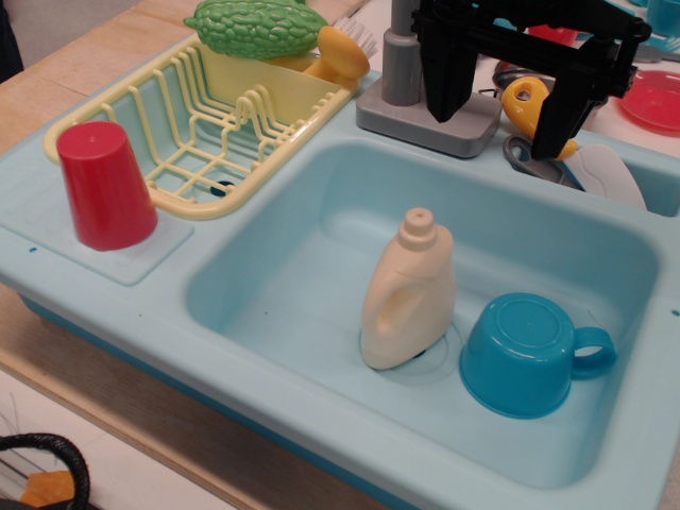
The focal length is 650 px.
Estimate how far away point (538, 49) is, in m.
0.270
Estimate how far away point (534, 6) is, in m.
0.251
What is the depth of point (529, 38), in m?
0.276
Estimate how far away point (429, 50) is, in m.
0.291
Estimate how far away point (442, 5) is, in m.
0.284
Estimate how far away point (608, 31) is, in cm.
24.4
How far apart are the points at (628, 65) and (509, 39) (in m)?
0.050
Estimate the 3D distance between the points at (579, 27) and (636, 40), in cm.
2.1
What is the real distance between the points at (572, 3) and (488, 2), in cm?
3.3
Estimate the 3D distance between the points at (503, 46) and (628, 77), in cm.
5.3
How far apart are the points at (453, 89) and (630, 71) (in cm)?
8.1
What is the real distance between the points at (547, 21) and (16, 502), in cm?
28.5
